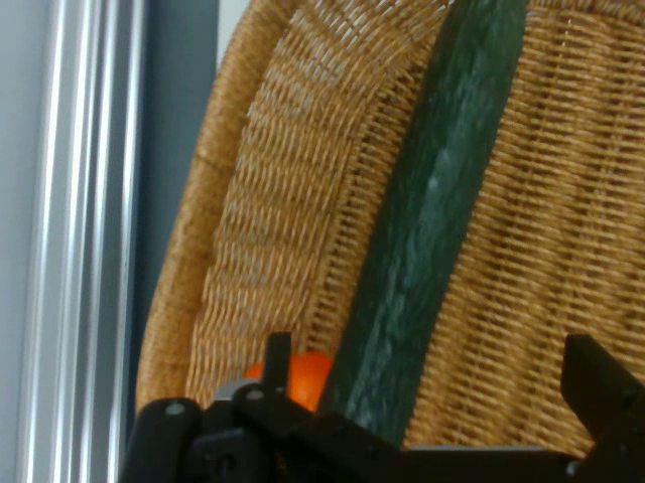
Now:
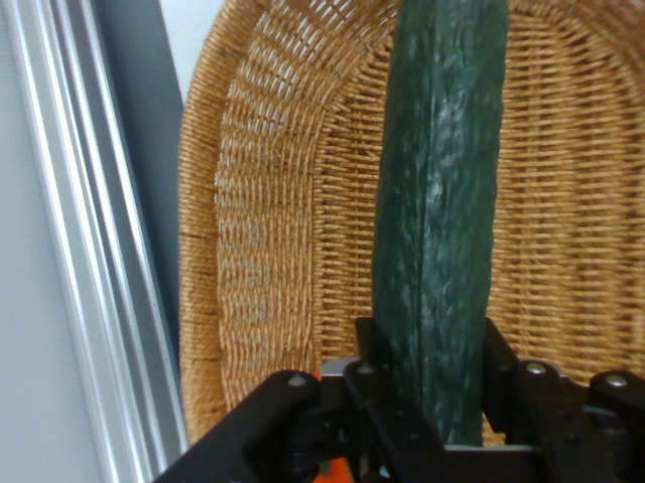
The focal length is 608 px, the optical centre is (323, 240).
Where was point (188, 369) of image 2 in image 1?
[159, 313]
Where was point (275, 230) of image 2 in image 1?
[295, 188]
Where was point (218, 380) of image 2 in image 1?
[188, 335]
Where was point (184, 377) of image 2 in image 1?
[152, 320]
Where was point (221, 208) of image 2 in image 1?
[246, 144]
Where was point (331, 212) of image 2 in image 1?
[361, 185]
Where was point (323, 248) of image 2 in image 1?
[342, 221]
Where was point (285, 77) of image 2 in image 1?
[356, 23]
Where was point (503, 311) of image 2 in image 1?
[527, 340]
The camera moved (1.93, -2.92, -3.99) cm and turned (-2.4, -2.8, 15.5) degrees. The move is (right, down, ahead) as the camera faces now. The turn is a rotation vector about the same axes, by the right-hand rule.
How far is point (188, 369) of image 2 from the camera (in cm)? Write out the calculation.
In image 1: (159, 313)
Lens distortion: small
With the camera's turn undone = (159, 313) rotated by (2.4, 2.8, -15.5) degrees = (212, 323)
Shift in y = 323 − 369 = -46 px
Pixels from centre = 323 − 240 = 83 px
Depth = (focal length × move down − pixels from centre × move ahead) / shift = (608 × (-2.92) − 83 × (-3.99)) / (-46) = (-1775.36 − (-331.17)) / (-46) = -1444.19 / (-46) = 31.4 cm
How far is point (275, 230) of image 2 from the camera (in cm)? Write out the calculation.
In image 1: (295, 188)
Lens distortion: small
With the camera's turn undone = (295, 188) rotated by (2.4, 2.8, -15.5) degrees = (308, 168)
Shift in y = 168 − 230 = -62 px
Pixels from centre = 168 − 240 = -72 px
Depth = (focal length × move down − pixels from centre × move ahead) / shift = (608 × (-2.92) − (-72) × (-3.99)) / (-62) = (-1775.36 − 287.28) / (-62) = -2062.64 / (-62) = 33.3 cm
